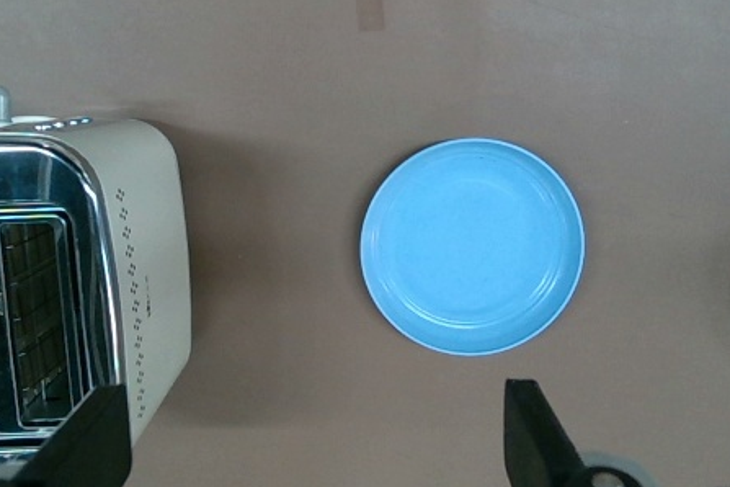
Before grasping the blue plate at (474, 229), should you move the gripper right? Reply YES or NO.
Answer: YES
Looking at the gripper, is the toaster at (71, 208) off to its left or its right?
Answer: left
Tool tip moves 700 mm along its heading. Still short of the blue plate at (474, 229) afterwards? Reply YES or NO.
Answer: NO
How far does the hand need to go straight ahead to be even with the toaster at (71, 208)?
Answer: roughly 23.4 cm
